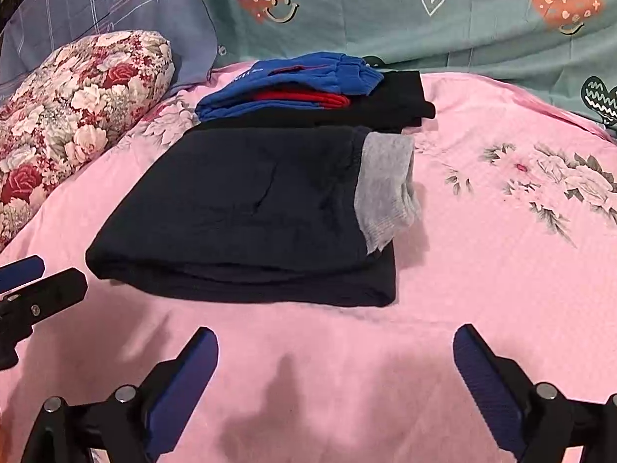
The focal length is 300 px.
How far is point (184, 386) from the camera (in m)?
0.078
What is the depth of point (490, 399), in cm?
7.7
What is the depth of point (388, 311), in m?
0.193
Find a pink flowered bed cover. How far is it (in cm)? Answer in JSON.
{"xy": [332, 421], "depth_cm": 14.2}
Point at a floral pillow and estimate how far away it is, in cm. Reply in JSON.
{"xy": [134, 61], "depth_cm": 41.7}
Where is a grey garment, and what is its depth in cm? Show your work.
Pixel: (385, 199)
Opposite edges: (354, 194), (413, 189)
Size in the image = √((413 - 354)² + (194 - 189)²) = 59 px
True size ≈ 3.7 cm
Depth = focal length × true size / size in the image = 300 × 3.7 / 59 = 18.8 cm
